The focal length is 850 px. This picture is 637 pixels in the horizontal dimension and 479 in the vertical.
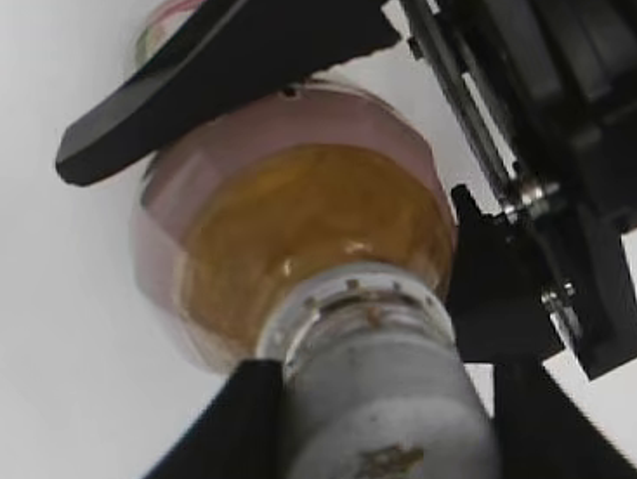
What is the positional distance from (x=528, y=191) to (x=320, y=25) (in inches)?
1.95

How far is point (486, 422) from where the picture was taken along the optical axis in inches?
4.26

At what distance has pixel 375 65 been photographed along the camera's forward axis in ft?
1.061

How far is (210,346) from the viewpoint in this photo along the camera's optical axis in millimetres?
152

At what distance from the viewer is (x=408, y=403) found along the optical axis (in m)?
0.104

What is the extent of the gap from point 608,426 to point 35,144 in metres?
0.305

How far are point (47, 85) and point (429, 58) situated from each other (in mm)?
169

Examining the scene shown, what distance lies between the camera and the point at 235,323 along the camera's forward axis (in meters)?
0.145

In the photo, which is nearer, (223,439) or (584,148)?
(223,439)

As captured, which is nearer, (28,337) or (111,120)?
(111,120)

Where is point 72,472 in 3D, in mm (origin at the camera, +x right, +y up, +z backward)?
(-100, -96, -361)

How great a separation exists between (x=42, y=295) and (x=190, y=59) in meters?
0.198

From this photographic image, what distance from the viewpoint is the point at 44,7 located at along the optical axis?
0.290 meters

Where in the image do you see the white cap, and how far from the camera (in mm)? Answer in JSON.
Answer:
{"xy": [387, 467], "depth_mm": 106}

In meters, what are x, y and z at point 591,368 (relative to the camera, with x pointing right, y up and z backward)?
(0.071, -0.034, -0.215)

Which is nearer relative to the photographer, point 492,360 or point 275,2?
point 275,2

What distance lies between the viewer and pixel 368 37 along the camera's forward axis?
0.150 meters

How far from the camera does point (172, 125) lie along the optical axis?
16.2cm
